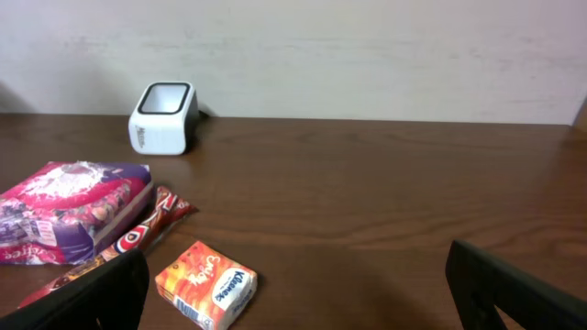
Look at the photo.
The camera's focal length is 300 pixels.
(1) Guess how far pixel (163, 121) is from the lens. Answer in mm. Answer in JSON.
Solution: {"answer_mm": 450}
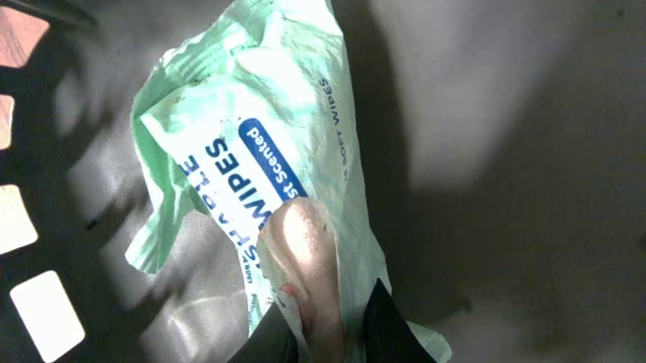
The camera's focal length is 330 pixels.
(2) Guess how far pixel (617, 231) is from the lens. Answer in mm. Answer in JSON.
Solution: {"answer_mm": 96}
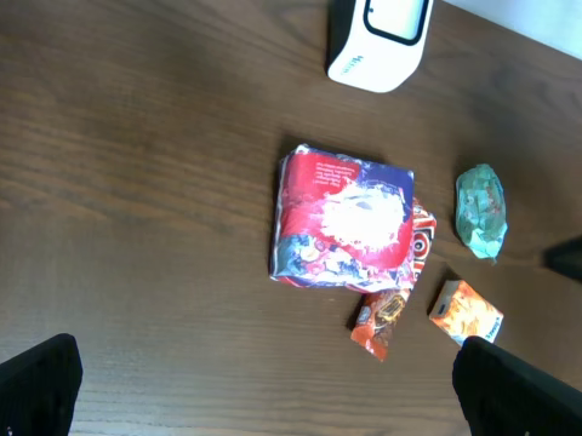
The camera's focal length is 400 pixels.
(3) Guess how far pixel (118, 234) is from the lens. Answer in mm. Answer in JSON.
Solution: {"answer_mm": 322}
